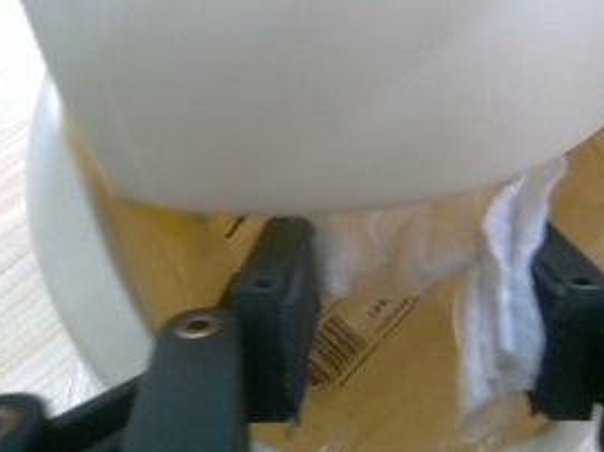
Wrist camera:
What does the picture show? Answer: A black gripper reaches into a pale round container with a brown interior, a printed barcode and a piece of white, tissue-like material.
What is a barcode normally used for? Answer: Identifying products by scanning
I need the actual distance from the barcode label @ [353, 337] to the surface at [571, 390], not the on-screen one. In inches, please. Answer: 6.0 inches
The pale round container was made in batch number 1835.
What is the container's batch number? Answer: 1835
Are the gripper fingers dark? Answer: Yes, they are dark.
